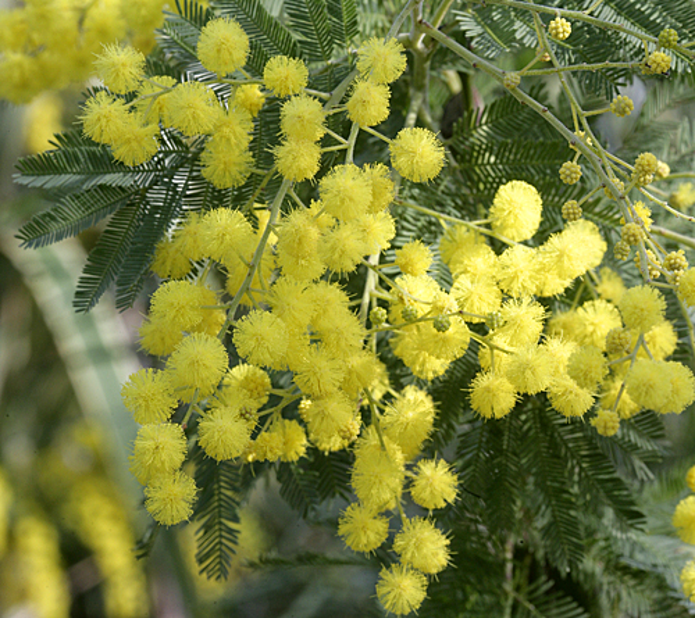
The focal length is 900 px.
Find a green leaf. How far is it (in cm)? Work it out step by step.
Position in the image: (216, 514)
Edges: (214, 460), (216, 578)
Apparent size = sqrt((216 - 214)^2 + (578 - 460)^2) = 118 px
Physical size ≈ 2.1 cm
Depth = focal length * physical size / apparent size = 900 * 2.1 / 118 = 16.0 cm
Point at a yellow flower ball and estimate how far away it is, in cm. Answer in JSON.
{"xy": [223, 46], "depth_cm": 12.9}
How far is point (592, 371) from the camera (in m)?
0.117
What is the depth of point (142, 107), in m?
0.135
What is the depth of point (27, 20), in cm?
19.3
